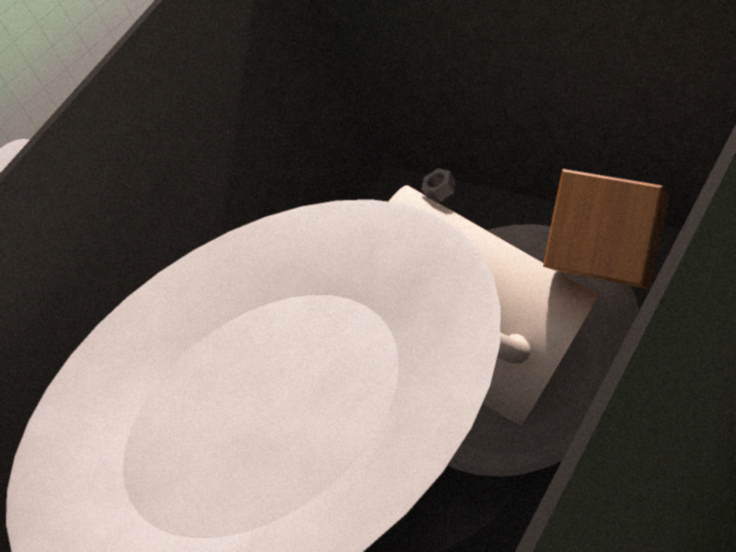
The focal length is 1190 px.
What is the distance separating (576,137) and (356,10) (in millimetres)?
142

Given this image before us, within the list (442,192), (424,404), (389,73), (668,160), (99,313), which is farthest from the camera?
(389,73)

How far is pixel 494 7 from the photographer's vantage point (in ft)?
2.009

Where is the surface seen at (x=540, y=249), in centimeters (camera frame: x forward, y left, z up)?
(58.4, -8.5, 1.3)

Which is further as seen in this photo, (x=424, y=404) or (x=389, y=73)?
(x=389, y=73)

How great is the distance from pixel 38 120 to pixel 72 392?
51.8cm

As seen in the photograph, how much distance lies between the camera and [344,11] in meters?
0.678

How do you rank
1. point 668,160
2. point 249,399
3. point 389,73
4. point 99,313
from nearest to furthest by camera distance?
1. point 249,399
2. point 99,313
3. point 668,160
4. point 389,73

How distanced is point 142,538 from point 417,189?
36.9 centimetres

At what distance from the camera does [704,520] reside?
1.593ft

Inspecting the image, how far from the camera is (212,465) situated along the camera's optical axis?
45.8 centimetres

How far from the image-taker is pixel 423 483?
390 mm

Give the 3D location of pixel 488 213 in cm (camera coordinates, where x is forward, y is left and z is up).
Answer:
(72.5, -7.4, 3.8)

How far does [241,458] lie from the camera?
45.4 cm

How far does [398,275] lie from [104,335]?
142mm

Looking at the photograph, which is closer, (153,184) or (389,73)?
(153,184)

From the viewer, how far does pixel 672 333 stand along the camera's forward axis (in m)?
0.395

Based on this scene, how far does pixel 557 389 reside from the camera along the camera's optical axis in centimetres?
56.2

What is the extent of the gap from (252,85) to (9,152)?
0.154 m

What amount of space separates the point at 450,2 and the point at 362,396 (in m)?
0.262

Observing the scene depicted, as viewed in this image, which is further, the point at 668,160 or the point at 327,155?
the point at 327,155

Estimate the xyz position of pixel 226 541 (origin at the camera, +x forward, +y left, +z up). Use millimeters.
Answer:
(424, 50, -94)

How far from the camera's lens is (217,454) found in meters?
0.462
